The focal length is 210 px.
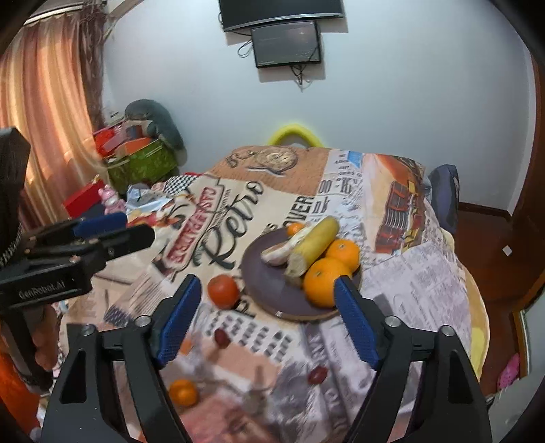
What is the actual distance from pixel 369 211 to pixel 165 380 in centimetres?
46.8

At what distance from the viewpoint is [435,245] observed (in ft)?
1.05

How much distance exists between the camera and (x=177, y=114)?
1.38 m

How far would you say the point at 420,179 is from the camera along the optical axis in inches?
20.25

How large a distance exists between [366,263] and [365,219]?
0.11 m

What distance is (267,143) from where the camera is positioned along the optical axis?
1375 mm

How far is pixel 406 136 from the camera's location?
3.440 feet

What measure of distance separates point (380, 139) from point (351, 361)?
1328mm

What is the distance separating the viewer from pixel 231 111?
128.8 centimetres

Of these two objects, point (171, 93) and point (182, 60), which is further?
point (171, 93)

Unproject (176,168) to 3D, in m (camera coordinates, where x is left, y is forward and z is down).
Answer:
(0.787, 1.694, -0.507)

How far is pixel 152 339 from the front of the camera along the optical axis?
0.221 ft

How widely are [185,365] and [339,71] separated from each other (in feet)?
4.65

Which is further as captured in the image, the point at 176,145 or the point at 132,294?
the point at 176,145

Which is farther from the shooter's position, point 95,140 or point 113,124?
point 113,124

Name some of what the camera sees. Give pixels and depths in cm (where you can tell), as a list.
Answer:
- small mandarin (294, 227)
- dark round plate (272, 293): 30.0 cm
- red-orange tomato-like fruit (223, 291): 28.0 cm
- yellow corn cob (315, 245): 28.6 cm

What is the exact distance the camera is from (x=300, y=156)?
2.067ft

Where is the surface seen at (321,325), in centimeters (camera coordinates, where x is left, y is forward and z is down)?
(-7.5, 25.6, 13.4)
